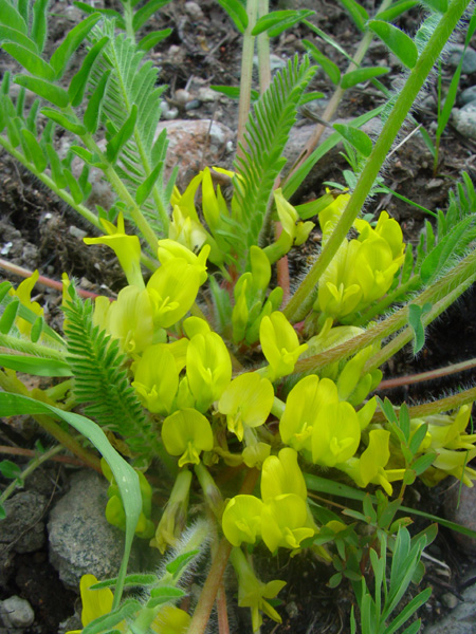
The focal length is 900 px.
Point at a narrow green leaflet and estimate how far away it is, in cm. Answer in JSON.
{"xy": [85, 73], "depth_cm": 32.8}
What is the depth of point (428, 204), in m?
0.475
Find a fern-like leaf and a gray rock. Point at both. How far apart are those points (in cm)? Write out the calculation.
Fern-like leaf: pixel (148, 113), depth ≈ 38.8 cm
Gray rock: pixel (85, 533), depth ≈ 35.7 cm
Difference in the image plane ≈ 17.6 cm
Depth difference = 38.8 − 35.7 = 3.1 cm
Straight-line distance = √(difference in the image plane² + depth difference²) = √(17.6² + 3.1²) = 17.9 cm
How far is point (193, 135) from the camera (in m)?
0.499
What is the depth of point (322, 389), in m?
0.324
